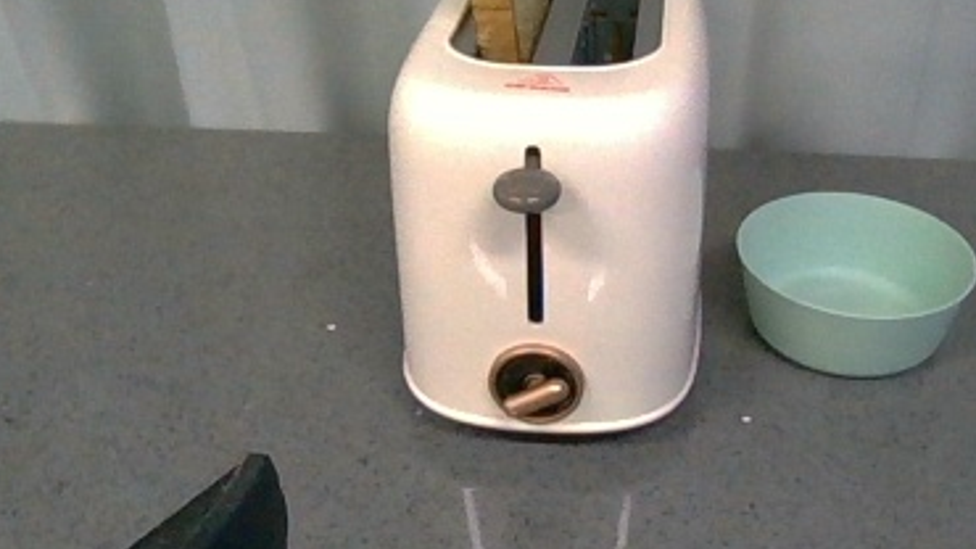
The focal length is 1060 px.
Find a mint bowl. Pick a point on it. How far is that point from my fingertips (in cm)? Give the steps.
Where the fingertips would meet: pixel (692, 501), depth ≈ 10.2 cm
Mint bowl: pixel (855, 278), depth ≈ 58.3 cm
Forward = object depth − fingertip depth = 58.3 − 10.2 = 48.1 cm
Right of the fingertips ≈ 13.2 cm
Down from the fingertips ≈ -2.2 cm
Distance = √(forward² + right² + down²) = √(48.1² + 13.2² + (-2.2)²) = 49.9 cm
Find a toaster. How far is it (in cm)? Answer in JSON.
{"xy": [544, 172], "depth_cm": 37.6}
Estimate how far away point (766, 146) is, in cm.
74.4
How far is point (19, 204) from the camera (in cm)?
65.6
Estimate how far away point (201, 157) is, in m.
0.721
